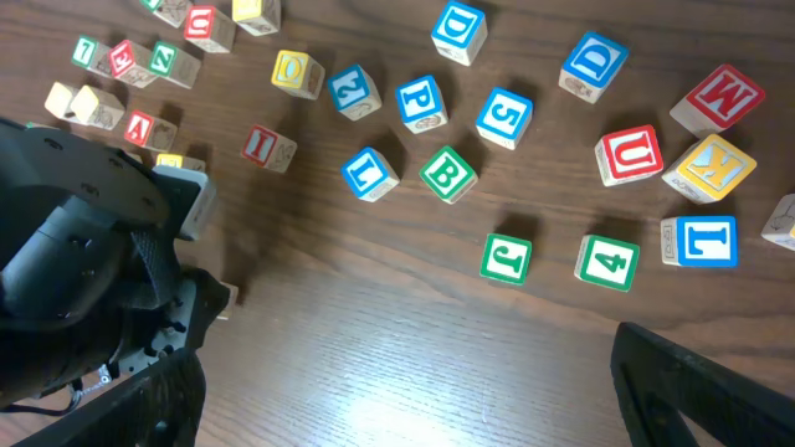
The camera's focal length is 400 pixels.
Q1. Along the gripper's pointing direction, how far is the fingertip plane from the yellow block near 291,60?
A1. About 28.7 cm

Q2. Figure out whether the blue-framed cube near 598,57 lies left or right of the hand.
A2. Right

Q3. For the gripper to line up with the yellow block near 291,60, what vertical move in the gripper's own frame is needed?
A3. Up by 5.5 cm

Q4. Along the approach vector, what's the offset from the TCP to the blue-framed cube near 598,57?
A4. About 21.3 cm

